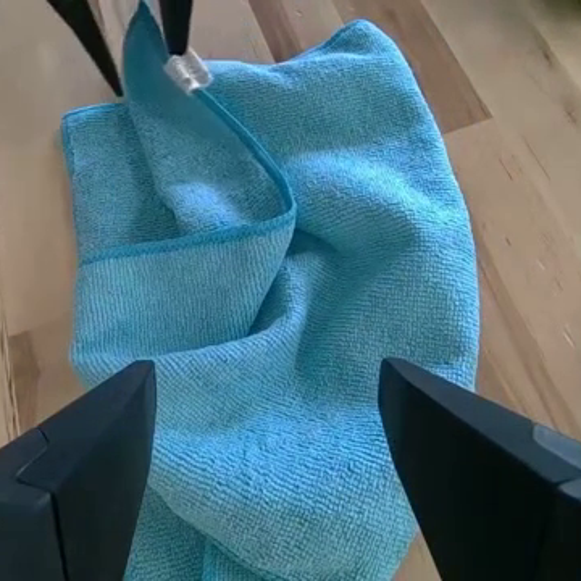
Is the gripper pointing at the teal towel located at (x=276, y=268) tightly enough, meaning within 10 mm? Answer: no
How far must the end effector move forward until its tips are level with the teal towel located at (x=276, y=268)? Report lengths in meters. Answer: 0.124
